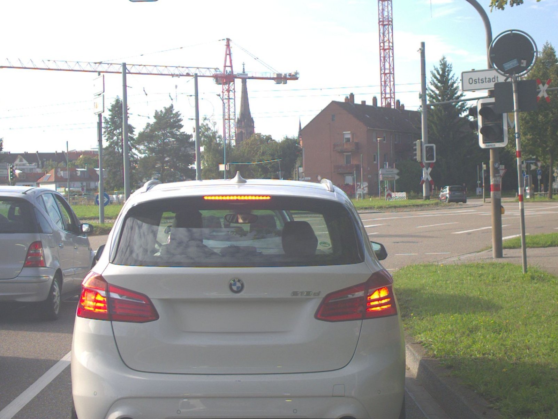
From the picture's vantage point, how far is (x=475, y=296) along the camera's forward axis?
14097 millimetres

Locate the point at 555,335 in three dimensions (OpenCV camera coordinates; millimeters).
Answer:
(2428, 1095, 10548)

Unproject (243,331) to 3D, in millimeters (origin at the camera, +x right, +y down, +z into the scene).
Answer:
(-174, 594, 5866)

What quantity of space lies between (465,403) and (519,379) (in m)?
0.55

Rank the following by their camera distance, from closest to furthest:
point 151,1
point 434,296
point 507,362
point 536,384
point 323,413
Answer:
point 323,413
point 536,384
point 507,362
point 434,296
point 151,1

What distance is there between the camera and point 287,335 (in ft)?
19.2

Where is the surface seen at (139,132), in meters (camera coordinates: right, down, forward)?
(-8.27, -4.53, 70.75)

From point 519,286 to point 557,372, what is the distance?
7.53 m

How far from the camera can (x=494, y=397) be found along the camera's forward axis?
25.4ft

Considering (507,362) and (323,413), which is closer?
(323,413)

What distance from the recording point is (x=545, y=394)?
25.5 ft

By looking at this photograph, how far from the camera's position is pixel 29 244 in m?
13.3

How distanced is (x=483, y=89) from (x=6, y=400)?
16.7m

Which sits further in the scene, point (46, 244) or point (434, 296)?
point (434, 296)

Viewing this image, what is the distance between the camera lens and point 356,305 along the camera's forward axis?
5890 millimetres

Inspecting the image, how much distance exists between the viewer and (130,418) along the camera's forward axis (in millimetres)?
5785

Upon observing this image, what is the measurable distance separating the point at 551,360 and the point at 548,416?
7.08ft

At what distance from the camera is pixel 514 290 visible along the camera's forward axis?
49.2ft

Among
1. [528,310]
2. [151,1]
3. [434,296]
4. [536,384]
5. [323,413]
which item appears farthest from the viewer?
[151,1]

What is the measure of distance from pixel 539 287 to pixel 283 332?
33.1 feet

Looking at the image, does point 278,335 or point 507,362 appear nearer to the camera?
point 278,335

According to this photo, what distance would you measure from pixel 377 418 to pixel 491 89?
18.6 metres

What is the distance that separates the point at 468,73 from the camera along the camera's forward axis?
23921mm
